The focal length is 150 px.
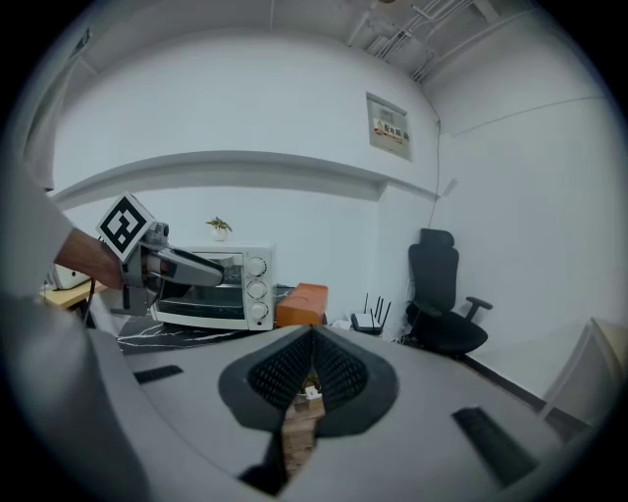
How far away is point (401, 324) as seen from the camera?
1.213m

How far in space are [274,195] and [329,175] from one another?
39.8 cm

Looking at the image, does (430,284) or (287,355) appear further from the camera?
(430,284)

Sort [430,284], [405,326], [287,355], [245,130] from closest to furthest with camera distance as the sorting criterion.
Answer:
[287,355] < [245,130] < [430,284] < [405,326]

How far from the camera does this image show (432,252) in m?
1.050

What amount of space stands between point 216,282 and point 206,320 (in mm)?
295

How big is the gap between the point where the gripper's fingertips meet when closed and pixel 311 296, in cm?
46.2

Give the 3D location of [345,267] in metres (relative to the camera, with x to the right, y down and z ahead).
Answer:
(0.211, 0.112, 1.068)

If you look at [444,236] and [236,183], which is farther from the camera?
[444,236]

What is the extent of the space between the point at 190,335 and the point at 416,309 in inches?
50.85

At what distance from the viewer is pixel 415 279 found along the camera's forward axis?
3.405ft

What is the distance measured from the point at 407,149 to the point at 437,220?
2.264 ft

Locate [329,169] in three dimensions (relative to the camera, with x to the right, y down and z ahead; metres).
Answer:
(0.079, -0.546, 0.895)

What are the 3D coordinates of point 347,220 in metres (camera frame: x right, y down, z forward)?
(0.218, -0.227, 1.027)

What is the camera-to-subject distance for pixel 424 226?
113.8 cm

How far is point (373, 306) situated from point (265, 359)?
4.016 ft

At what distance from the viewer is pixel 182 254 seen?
177 mm

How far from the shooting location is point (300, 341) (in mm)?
90

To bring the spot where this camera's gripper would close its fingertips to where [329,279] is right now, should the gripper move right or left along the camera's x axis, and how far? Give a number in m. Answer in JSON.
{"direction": "right", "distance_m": 0.093}

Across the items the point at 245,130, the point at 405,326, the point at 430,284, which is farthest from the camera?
the point at 405,326

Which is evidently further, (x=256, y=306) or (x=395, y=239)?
(x=395, y=239)

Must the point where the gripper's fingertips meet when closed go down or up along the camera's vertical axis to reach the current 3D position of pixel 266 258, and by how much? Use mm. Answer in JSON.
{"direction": "up", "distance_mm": 36}

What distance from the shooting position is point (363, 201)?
1.043 m

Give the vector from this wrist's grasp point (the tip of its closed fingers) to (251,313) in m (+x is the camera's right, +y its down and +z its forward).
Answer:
(-0.176, 0.119, 0.269)

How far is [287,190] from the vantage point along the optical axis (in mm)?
890

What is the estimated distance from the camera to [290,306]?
1.486 ft

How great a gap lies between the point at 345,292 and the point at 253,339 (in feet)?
3.545
